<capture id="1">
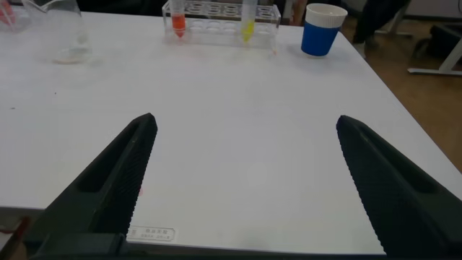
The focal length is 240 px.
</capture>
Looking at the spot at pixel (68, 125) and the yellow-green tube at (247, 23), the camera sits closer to the spot at pixel (68, 125).
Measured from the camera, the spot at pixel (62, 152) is 27.7 centimetres away.
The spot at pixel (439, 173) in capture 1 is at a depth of 28.7 centimetres.
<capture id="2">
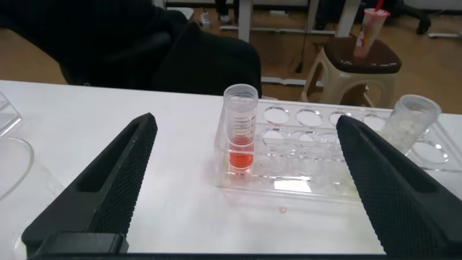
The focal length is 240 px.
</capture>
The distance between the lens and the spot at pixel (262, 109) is 29.6 centimetres.
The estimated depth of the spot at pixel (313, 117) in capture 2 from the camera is 28.4 centimetres.
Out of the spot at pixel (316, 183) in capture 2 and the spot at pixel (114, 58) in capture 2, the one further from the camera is the spot at pixel (114, 58) in capture 2.
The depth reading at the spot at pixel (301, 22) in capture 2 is 253.6 centimetres.
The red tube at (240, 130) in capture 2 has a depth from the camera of 22.3 centimetres.
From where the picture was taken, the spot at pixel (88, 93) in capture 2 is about 41.1 centimetres away.
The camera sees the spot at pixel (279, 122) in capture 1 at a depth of 34.0 centimetres.
